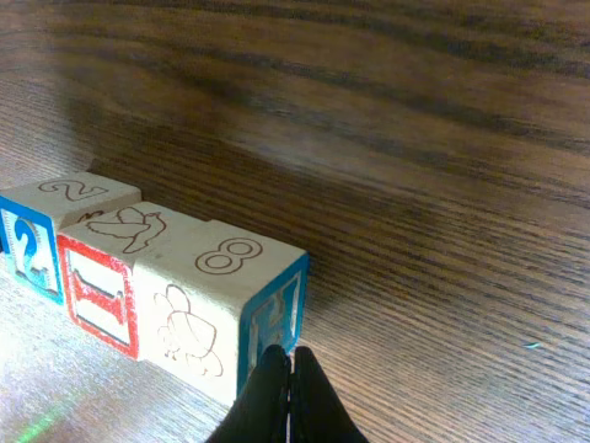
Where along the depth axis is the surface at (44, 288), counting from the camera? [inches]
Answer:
4.5 inches
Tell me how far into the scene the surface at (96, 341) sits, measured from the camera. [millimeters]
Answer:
173 millimeters
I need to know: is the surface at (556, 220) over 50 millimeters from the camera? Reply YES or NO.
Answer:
YES
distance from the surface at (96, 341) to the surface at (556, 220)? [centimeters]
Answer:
17.6 centimeters
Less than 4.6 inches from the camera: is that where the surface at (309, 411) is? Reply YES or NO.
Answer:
YES
